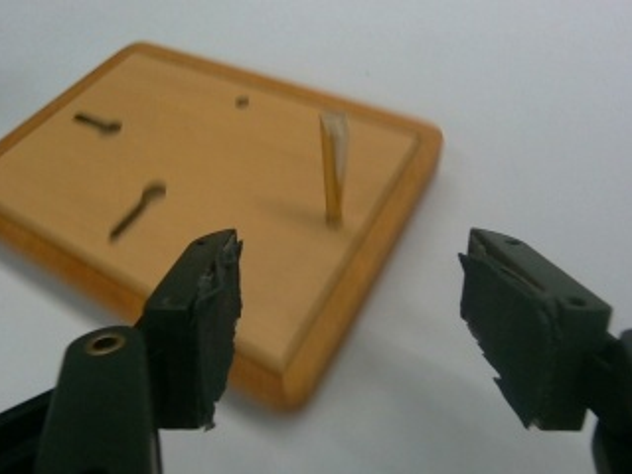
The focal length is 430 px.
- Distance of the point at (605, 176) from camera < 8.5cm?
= No.
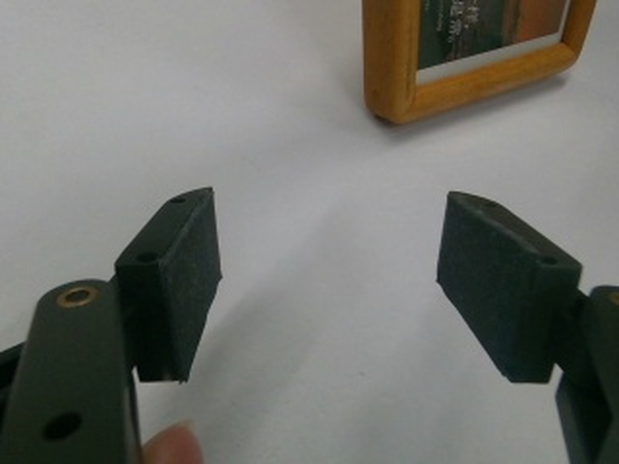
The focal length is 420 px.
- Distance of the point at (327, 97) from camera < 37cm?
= Yes.
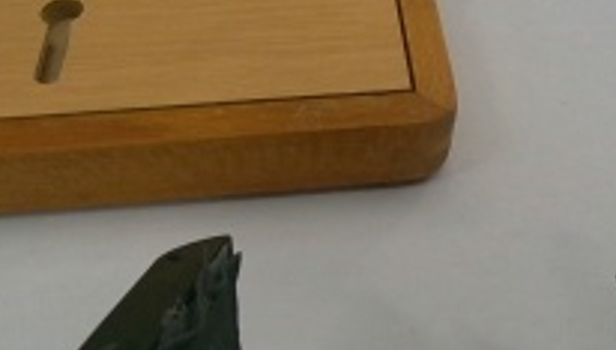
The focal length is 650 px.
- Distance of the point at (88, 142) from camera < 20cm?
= Yes.
